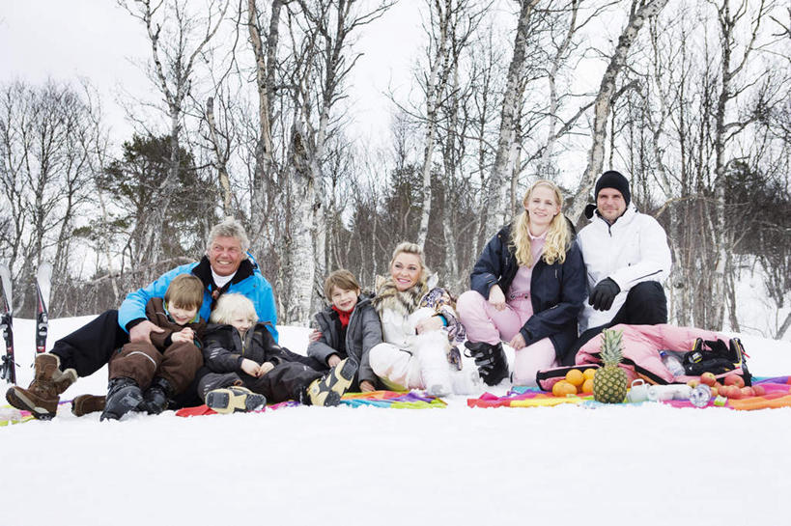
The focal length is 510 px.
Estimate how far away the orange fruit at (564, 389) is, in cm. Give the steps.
Opposite edges: (552, 391), (576, 387)
Actual size ~ 13.6 cm
Size in pixels = sqrt((576 - 552)**2 + (391 - 387)**2) = 24 px
Depth = focal length * actual size / size in pixels = 510 * 13.6 / 24 = 289.0 cm
